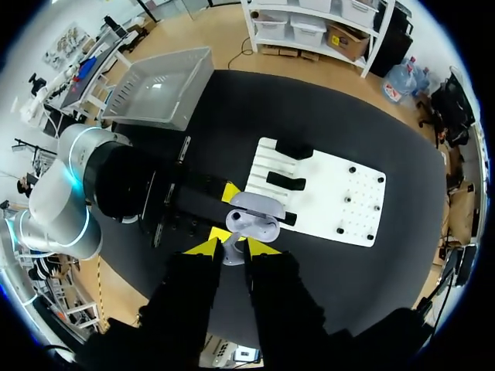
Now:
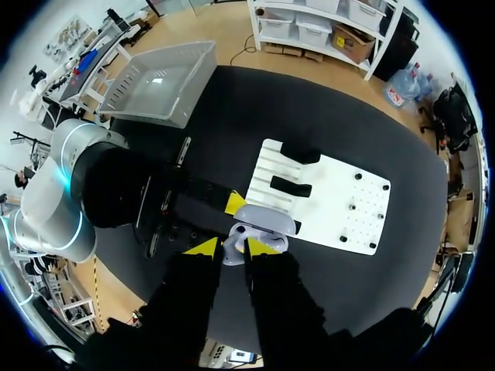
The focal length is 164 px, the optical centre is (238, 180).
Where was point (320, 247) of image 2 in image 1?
[317, 239]
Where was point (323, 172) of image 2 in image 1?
[318, 167]
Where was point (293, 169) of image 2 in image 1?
[288, 165]
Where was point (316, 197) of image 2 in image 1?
[311, 190]
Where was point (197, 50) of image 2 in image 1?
[194, 56]
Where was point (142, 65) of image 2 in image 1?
[142, 71]
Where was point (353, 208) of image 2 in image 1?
[349, 200]
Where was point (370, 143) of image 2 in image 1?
[364, 137]
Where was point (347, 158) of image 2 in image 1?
[342, 152]
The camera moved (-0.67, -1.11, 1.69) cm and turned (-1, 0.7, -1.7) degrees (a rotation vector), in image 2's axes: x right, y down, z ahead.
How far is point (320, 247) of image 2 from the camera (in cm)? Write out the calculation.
Match in image 1: (317, 239)
Lens distortion: too large to triangulate
Depth by eye ~ 25.2 cm
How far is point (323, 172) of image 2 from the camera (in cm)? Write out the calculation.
Match in image 1: (318, 167)
Lens distortion: too large to triangulate
Depth by eye ~ 26.8 cm
